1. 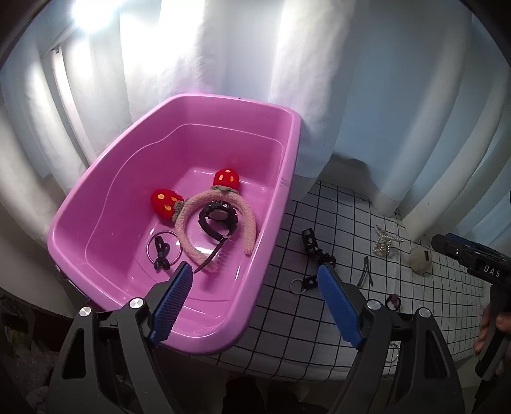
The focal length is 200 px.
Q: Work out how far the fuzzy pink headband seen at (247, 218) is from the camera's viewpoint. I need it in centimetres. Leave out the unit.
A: 35.1
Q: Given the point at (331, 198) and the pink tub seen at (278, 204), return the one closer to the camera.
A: pink tub seen at (278, 204)
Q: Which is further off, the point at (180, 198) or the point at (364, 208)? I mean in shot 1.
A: point at (364, 208)
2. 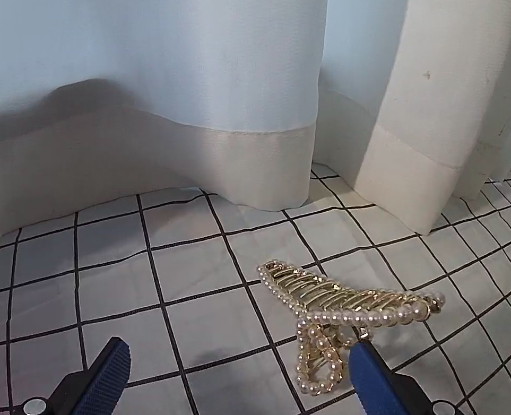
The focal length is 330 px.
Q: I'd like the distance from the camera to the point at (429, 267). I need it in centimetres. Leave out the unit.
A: 20.4
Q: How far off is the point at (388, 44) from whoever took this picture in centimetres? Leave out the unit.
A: 17.5
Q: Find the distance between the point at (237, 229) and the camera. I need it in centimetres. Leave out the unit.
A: 20.8
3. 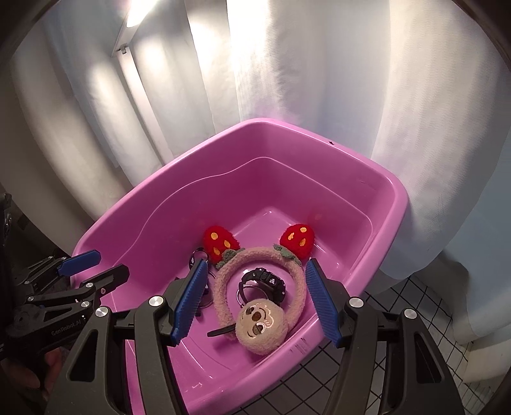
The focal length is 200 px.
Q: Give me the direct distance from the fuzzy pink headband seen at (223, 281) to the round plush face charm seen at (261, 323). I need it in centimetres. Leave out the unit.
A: 11.6
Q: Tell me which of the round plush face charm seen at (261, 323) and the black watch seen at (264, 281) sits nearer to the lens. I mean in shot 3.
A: round plush face charm
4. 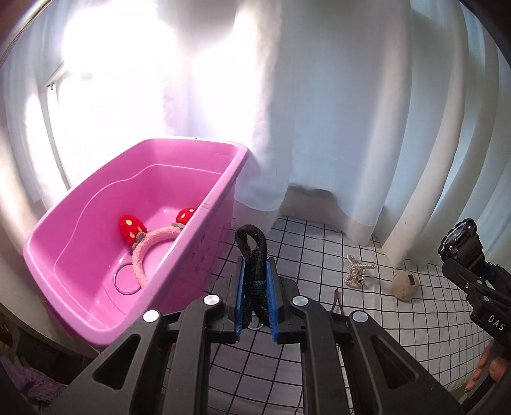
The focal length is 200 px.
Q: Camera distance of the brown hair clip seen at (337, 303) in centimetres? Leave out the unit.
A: 31.4
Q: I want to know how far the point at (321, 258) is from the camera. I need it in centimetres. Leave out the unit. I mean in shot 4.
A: 39.0
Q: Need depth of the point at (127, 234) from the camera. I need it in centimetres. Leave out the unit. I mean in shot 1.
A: 28.2
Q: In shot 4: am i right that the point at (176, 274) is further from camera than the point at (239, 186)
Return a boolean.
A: false
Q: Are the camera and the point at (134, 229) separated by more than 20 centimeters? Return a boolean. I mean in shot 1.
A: true
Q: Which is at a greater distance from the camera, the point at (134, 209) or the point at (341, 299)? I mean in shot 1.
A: point at (134, 209)
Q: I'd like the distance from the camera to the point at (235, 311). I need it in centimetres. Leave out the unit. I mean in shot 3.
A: 28.6
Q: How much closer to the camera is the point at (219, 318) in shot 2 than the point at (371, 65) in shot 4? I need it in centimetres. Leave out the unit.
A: 5.0
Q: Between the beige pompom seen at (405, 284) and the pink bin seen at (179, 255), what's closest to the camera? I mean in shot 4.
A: pink bin
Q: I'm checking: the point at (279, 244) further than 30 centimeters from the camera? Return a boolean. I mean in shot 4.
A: true
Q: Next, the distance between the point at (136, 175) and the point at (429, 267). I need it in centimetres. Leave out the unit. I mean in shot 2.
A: 21.5
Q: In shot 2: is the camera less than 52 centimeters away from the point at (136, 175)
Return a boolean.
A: true
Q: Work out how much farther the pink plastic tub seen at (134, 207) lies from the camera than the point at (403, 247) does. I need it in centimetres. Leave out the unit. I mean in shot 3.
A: 4.0
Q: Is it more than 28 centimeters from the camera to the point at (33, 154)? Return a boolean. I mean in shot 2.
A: false
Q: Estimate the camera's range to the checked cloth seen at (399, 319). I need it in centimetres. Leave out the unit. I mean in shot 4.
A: 27.4
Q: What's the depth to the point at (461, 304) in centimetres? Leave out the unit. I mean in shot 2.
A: 18.4
